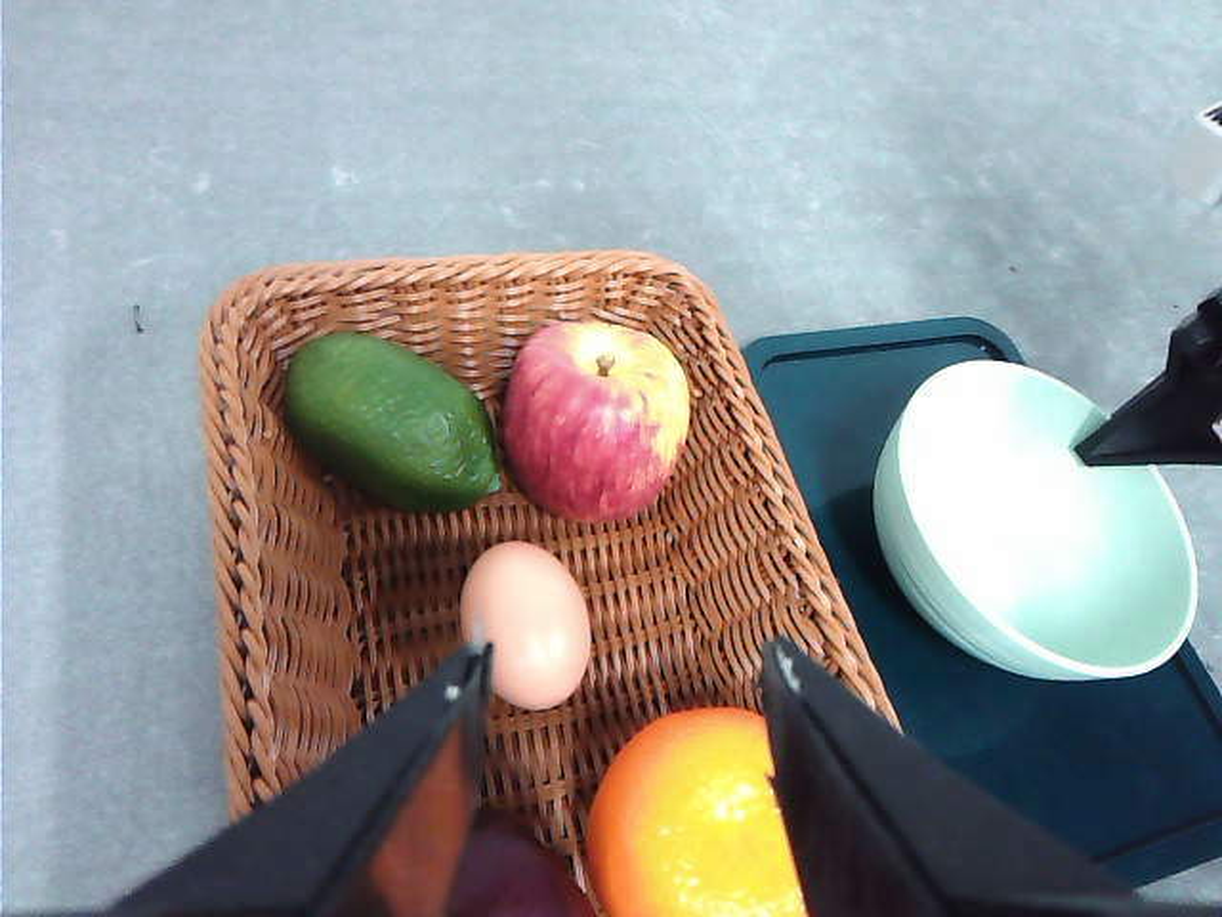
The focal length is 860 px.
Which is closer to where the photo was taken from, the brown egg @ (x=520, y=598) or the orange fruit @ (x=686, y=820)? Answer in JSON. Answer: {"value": "orange fruit"}
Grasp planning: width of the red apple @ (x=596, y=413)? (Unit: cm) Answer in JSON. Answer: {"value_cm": 6.8}
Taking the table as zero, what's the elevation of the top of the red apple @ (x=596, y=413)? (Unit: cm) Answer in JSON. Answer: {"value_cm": 8.3}
